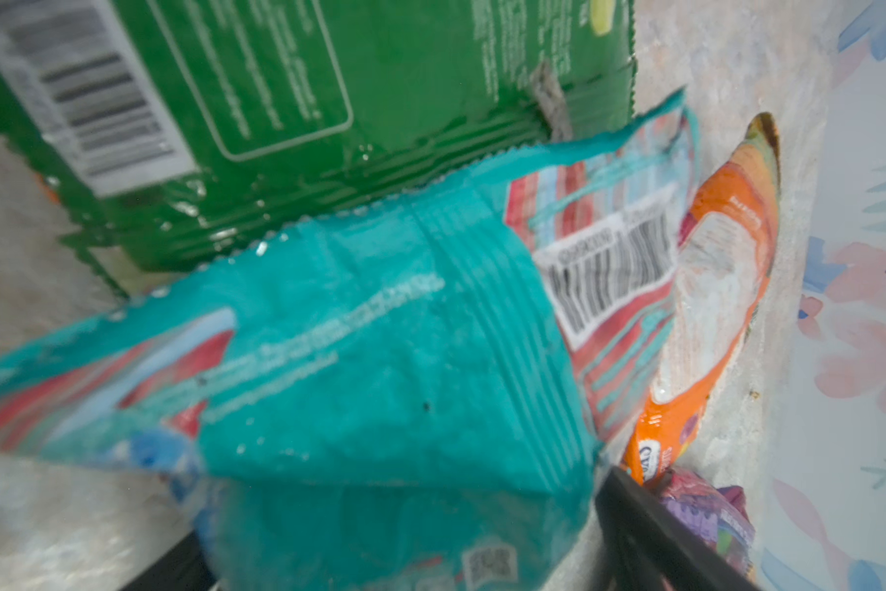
**Before approaching the green packet at (300, 103), how far must I move horizontally and vertically to be lined up? Answer in a sentence.**
Shift 2.2 cm to the left and 8.9 cm up.

